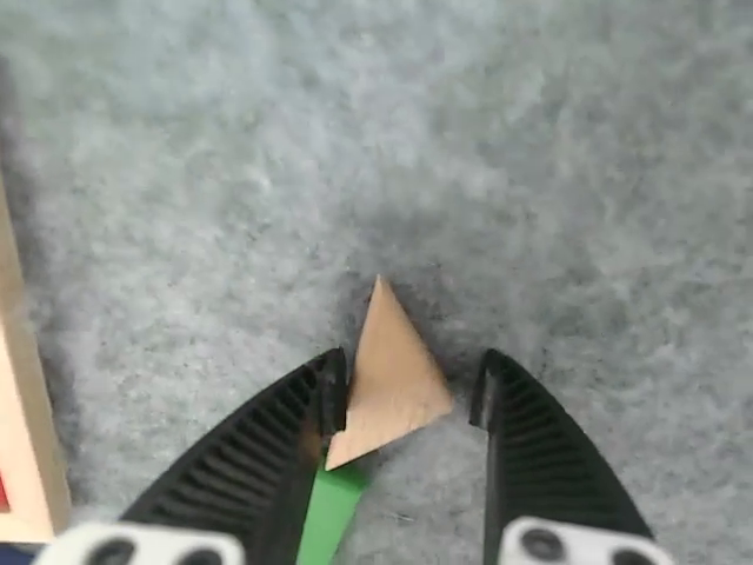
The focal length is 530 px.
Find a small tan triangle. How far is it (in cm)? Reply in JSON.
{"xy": [388, 366], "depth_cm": 12.1}
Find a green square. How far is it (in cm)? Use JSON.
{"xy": [331, 510], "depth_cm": 13.1}
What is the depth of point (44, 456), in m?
0.132
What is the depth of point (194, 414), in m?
0.134
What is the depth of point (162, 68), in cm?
10.2
